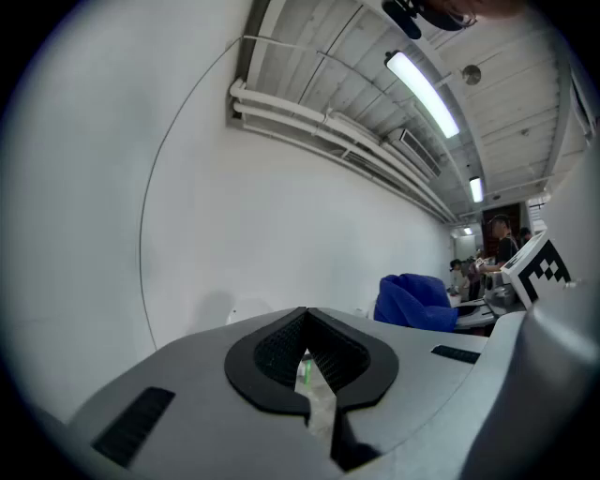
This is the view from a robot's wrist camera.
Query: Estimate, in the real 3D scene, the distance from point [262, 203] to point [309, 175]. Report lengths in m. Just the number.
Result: 0.69
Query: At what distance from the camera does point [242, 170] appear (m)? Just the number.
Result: 1.27
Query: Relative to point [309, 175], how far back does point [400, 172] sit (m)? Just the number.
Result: 0.29
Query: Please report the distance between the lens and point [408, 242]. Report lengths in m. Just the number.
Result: 2.42
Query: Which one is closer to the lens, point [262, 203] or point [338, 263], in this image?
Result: point [262, 203]
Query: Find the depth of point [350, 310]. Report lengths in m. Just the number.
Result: 1.65
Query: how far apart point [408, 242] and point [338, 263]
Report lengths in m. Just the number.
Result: 1.84
